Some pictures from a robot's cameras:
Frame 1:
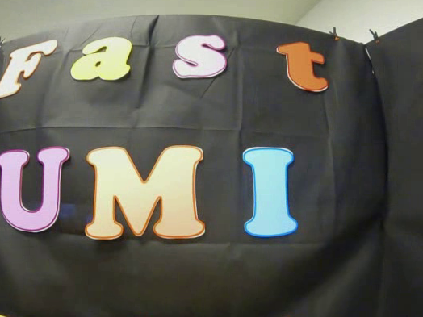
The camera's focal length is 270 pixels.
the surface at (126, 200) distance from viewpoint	26 inches
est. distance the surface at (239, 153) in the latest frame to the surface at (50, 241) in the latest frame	24 inches
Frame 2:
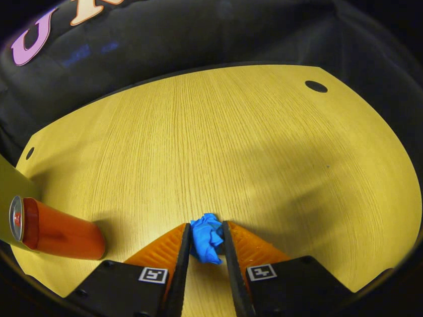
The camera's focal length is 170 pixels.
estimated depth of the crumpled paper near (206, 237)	5 inches
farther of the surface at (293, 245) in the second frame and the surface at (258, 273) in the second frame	the surface at (293, 245) in the second frame
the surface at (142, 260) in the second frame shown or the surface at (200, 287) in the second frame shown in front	the surface at (142, 260) in the second frame shown
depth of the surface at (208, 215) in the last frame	6 inches
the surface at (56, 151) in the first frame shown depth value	27 inches
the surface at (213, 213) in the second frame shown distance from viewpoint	6 inches
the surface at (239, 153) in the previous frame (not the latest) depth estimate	29 inches
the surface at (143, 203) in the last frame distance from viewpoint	6 inches
